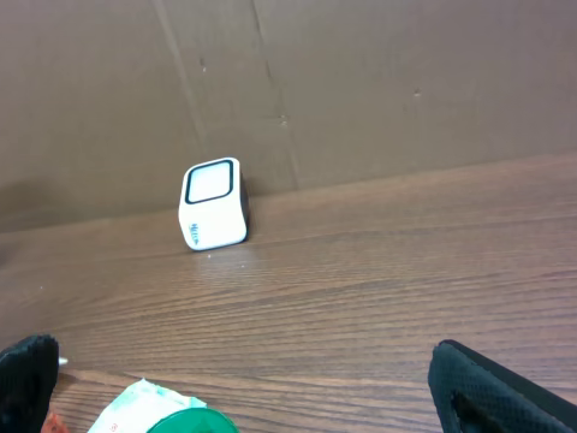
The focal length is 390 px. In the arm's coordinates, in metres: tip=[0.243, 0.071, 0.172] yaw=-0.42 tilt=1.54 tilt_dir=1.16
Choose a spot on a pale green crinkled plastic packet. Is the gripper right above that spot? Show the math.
Pale green crinkled plastic packet: pixel (146, 403)
Where the gripper would land: below the picture
Offset right in the picture ≈ -0.123 m
Offset up in the picture ≈ 0.129 m
Picture right, in the arm's axes = (cos(yaw), sin(yaw)) = (cos(-0.42), sin(-0.42)) = (0.913, -0.408)
Picture up, in the arm's axes = (-sin(yaw), cos(yaw)) = (0.408, 0.913)
Move = offset right × picture right + offset up × picture up = -0.123 × (0.913, -0.408) + 0.129 × (0.408, 0.913) = (-0.060, 0.168) m
Goal = tip + move = (0.243, 0.071) + (-0.060, 0.168) = (0.183, 0.239) m
Length of the move = √((-0.060)² + 0.168²) = 0.178 m
Lined up (within 0.02 m)? 0.178 ≥ 0.02, so no
